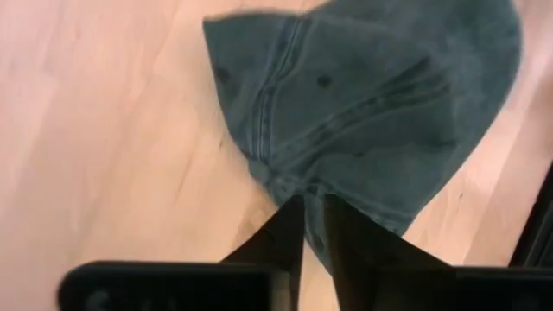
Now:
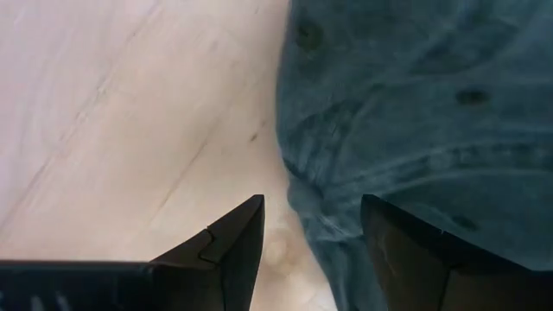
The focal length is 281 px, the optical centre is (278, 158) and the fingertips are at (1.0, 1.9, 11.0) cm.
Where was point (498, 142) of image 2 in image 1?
[359, 102]
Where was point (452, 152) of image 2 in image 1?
[338, 116]
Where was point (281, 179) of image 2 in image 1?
[243, 164]
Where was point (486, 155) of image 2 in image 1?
[357, 112]
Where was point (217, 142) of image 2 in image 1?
[199, 154]
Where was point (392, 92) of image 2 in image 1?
[282, 91]
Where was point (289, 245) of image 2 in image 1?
[264, 209]
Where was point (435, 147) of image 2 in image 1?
[326, 116]
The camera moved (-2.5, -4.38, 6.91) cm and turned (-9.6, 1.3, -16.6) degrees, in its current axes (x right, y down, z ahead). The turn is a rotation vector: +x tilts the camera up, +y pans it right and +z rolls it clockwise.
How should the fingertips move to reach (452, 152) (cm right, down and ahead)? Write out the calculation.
In image 1: (338, 116)
Lens distortion: small
Corrected for the turn = (338, 116) rotated by (9.6, -1.3, 16.6) degrees = (350, 86)
Disparity in x = 350 - 452 = -102 px
Pixels from centre = 350 - 278 = 72 px
Depth = (focal length × move right - pixels from centre × move ahead) / disparity = (281 × (-2.5) - 72 × 6.91) / (-102) = (-702.5 - 497.52) / (-102) = -1200.02 / (-102) = 11.8 cm
Right of the camera = (x - centre x) × depth / focal length = (452 - 278) × 11.8 / 281 = 7.3 cm
Down from the camera = (y - centre y) × depth / focal length = (152 - 158) × 11.8 / 281 = -0.3 cm
Offset = (right, down, depth) - fingertips = (7.3, -0.3, 11.8) - (1.0, 1.9, 11.0) = (6.3, -2.2, 0.8) cm
Between the fingers? no
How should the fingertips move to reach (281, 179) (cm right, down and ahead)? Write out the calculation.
In image 1: (243, 164)
Lens distortion: small
Corrected for the turn = (243, 164) rotated by (9.6, -1.3, 16.6) degrees = (243, 106)
Disparity in y = 106 - 179 = -73 px
Pixels from centre = 106 - 158 = -52 px
Depth = (focal length × move down - pixels from centre × move ahead) / disparity = (281 × (-4.38) - (-52) × 6.91) / (-73) = (-1230.78 - (-359.32)) / (-73) = -871.46 / (-73) = 11.9 cm
Right of the camera = (x - centre x) × depth / focal length = (281 - 278) × 11.9 / 281 = 0.1 cm
Down from the camera = (y - centre y) × depth / focal length = (179 - 158) × 11.9 / 281 = 0.9 cm
Offset = (right, down, depth) - fingertips = (0.1, 0.9, 11.9) - (1.0, 1.9, 11.0) = (-0.9, -1.0, 0.9) cm
Between the fingers? maybe
